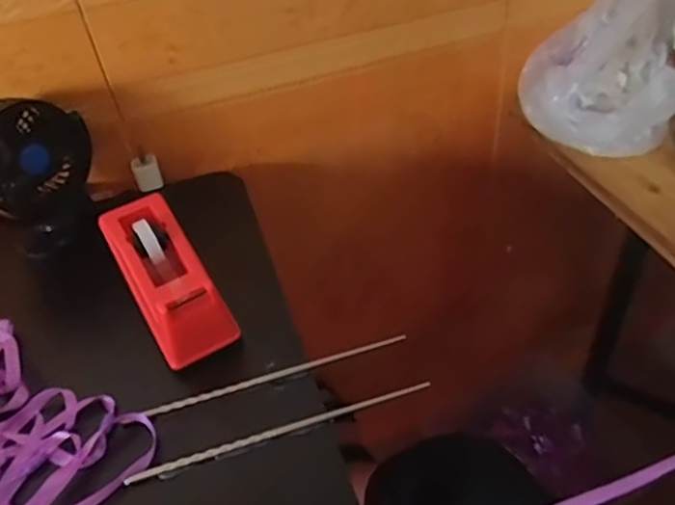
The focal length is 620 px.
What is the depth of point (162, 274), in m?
0.487
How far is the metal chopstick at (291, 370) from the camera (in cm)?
47.6
